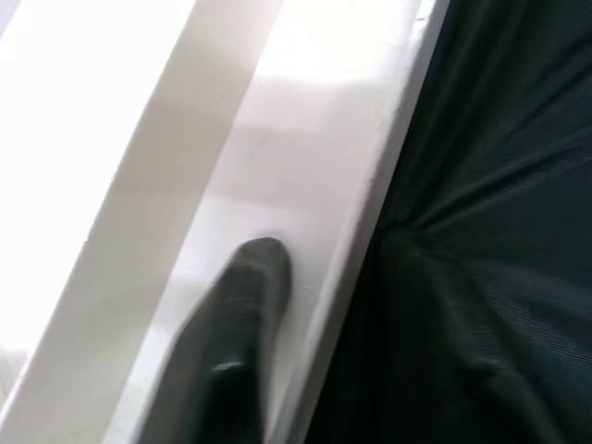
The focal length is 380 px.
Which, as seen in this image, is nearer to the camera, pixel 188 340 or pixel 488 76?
pixel 188 340

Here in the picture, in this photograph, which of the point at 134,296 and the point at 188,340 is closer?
the point at 188,340

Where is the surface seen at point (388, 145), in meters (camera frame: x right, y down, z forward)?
(0.020, -0.017, 0.085)

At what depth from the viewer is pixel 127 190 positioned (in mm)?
93

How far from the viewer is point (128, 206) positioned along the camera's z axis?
0.309ft

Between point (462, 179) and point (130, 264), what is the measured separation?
0.292 feet

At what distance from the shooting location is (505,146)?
0.315 feet

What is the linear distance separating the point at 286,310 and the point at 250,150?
5.0 cm

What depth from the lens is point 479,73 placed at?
102mm

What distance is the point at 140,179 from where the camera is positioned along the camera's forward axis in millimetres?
96

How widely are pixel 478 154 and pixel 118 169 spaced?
8.9 cm

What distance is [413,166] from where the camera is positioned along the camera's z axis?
0.102 m

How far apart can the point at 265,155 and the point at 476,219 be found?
0.061m

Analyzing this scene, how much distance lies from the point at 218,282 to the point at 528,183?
0.078 meters

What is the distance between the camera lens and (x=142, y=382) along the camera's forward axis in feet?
0.337

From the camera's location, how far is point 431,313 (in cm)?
6.4

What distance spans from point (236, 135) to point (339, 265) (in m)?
0.060

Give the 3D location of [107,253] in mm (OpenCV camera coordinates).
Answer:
(-47, 8, 92)

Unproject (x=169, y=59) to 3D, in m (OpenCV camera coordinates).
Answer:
(-0.033, -0.041, 0.097)

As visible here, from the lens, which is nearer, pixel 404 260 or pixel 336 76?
pixel 404 260

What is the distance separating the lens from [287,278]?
0.317ft
